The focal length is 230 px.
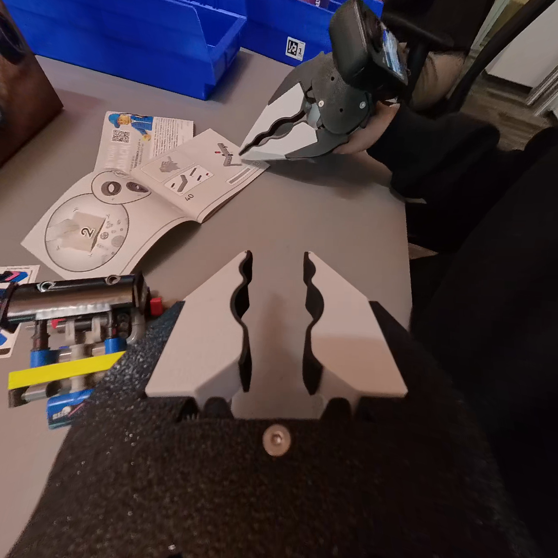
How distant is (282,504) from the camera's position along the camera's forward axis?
41mm

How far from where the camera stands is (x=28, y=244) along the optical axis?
0.21 meters

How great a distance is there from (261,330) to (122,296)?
0.11 m

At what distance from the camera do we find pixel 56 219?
0.700ft

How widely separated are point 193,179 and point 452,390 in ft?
0.98

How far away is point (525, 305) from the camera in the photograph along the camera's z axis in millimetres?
158

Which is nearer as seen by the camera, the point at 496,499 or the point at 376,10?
the point at 496,499

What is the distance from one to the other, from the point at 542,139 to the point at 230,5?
510 millimetres

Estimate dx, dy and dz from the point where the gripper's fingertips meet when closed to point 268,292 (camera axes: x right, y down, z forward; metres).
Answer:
(-0.010, 0.027, 0.078)

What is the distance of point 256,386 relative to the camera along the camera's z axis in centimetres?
19.0

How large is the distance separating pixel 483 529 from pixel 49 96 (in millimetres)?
468

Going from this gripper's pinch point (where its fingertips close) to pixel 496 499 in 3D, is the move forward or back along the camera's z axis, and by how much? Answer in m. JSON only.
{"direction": "back", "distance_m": 0.107}

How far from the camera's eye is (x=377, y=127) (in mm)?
273

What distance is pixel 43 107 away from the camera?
0.28 meters

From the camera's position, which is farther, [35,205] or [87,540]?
[35,205]

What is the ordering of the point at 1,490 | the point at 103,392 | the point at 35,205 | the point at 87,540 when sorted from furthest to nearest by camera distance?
the point at 35,205
the point at 1,490
the point at 103,392
the point at 87,540

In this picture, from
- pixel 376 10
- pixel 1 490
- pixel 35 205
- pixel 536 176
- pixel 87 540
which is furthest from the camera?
pixel 376 10

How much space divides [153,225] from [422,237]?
352 mm

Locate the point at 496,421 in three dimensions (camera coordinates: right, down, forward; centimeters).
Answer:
(13.8, 9.1, 14.9)

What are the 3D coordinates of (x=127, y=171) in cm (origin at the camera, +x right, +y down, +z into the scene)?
(-17.6, -12.5, 27.1)

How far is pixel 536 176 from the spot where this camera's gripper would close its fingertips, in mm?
225

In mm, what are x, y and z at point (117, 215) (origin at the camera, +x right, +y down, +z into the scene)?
(-148, -59, 215)

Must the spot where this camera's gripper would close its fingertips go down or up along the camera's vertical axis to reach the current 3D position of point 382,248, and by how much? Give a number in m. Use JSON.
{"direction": "up", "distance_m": 0.022}

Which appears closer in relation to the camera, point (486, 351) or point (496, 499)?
point (496, 499)

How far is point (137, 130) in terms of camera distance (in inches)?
11.67

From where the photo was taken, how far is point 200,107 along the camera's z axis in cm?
35.4

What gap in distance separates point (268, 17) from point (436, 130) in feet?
1.52
